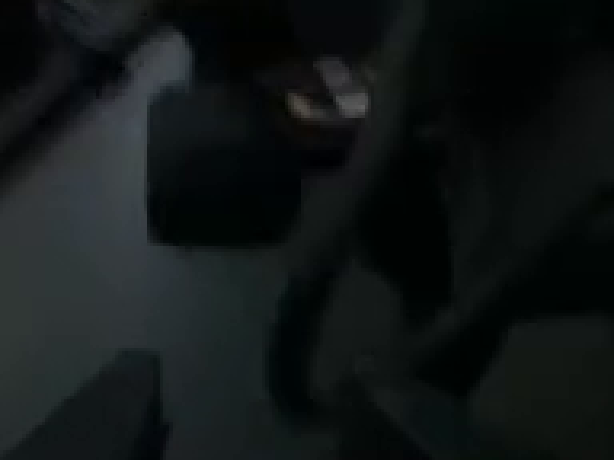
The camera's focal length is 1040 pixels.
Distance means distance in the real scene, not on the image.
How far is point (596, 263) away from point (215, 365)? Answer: 227 mm
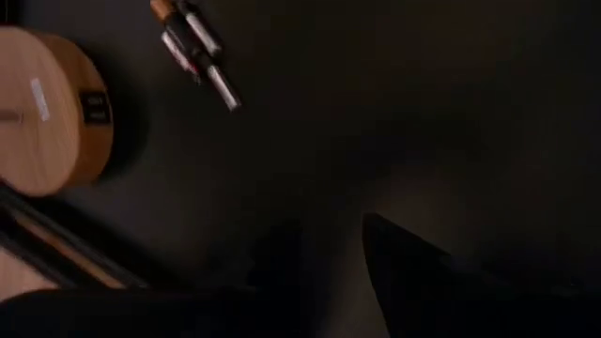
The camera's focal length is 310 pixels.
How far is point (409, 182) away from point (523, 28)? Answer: 104 mm
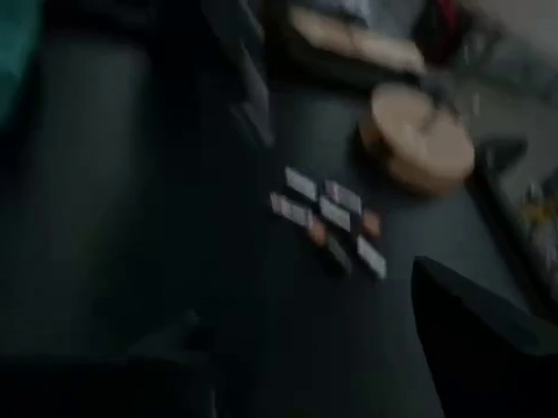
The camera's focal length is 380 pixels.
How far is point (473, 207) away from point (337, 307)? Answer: 244 mm
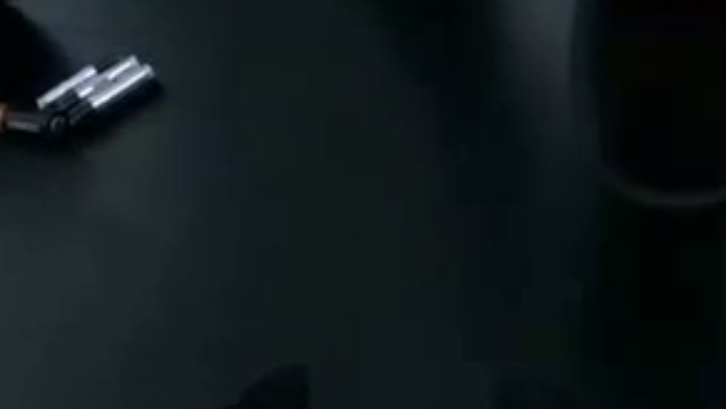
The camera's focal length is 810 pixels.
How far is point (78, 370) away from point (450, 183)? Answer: 141 mm
